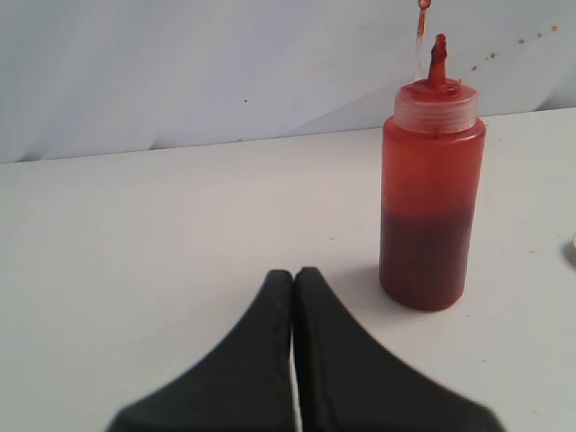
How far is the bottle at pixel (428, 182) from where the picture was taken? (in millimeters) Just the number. 314
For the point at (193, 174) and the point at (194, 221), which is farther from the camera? point at (193, 174)
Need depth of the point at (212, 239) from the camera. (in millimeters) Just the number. 482
